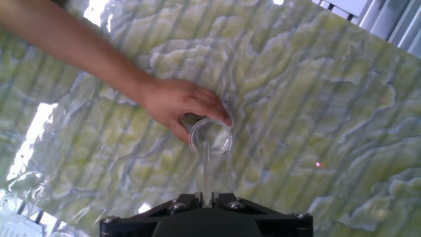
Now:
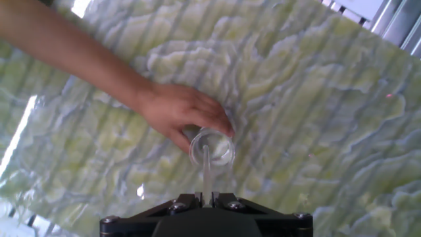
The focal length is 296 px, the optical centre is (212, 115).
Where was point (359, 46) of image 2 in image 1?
[348, 40]
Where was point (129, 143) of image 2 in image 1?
[132, 137]
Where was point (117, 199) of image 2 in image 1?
[121, 194]
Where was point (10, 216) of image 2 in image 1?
[18, 213]
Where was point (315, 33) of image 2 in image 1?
[306, 30]
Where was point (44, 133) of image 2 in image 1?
[53, 129]
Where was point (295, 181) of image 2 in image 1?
[293, 172]
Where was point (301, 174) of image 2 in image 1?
[298, 165]
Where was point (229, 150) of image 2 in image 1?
[227, 139]
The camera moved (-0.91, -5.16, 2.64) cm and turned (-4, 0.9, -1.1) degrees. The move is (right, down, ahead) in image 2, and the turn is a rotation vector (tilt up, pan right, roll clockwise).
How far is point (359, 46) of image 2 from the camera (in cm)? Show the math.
Same point in image 1: (348, 40)
Lens distortion: small
Corrected for the turn = (348, 40) rotated by (4, -0.9, 1.1) degrees = (347, 21)
Parallax in y = 21 - 46 = -25 px
Pixels from centre = 21 - 115 = -94 px
Depth = (focal length * move down - pixels from centre * move ahead) / parallax = (296 * (-5.16) - (-94) * 2.64) / (-25) = (-1527.36 - (-248.16)) / (-25) = -1279.2 / (-25) = 51.2 cm
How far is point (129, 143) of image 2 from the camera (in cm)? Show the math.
Same point in image 1: (132, 137)
Lens distortion: small
Corrected for the turn = (132, 137) rotated by (4, -0.9, 1.1) degrees = (127, 115)
Parallax in y = 115 - 143 = -28 px
Pixels from centre = 115 - 115 = 0 px
Depth = (focal length * move down - pixels from centre * move ahead) / parallax = (296 * (-5.16) - 0 * 2.64) / (-28) = (-1527.36 - 0) / (-28) = -1527.36 / (-28) = 54.5 cm
